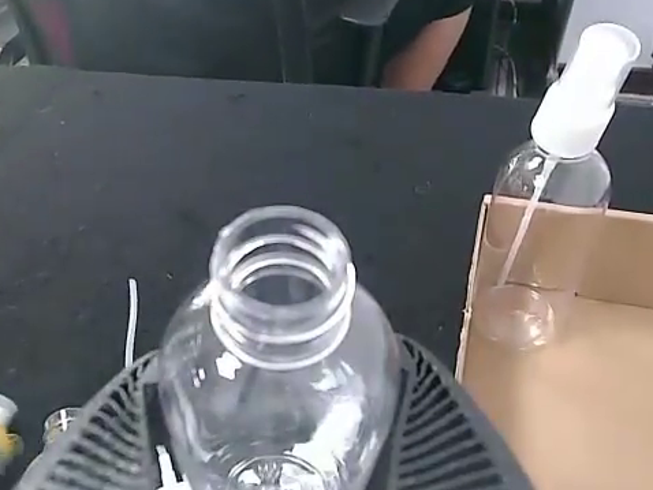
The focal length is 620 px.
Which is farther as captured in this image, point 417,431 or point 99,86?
point 99,86

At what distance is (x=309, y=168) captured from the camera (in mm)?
347

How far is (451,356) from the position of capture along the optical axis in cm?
26.7

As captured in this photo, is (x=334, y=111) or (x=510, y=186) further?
(x=334, y=111)

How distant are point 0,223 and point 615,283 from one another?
0.310 metres

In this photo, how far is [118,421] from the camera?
0.102 metres

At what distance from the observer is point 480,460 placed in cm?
9.3

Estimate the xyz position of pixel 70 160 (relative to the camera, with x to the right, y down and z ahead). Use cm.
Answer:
(-15.2, -5.0, 36.5)

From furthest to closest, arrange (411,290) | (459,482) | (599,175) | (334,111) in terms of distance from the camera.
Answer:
(334,111) > (411,290) > (599,175) > (459,482)

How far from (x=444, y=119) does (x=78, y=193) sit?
0.214 metres

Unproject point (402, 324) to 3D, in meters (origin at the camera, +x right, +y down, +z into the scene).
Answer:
(0.034, 0.035, 0.278)

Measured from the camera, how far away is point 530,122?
359 mm

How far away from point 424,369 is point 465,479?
2.6cm

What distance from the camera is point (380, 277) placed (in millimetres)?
296

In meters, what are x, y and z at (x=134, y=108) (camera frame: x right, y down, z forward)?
(-0.122, -0.087, 0.392)

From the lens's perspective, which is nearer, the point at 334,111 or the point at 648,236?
the point at 648,236

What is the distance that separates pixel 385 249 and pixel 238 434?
0.682ft

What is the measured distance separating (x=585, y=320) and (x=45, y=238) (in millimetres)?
268

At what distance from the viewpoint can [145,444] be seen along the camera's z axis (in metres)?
0.100

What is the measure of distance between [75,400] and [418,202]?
18.9 centimetres

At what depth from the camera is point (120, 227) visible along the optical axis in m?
0.327

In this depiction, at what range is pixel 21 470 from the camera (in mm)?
244

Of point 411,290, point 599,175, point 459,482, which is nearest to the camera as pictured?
point 459,482
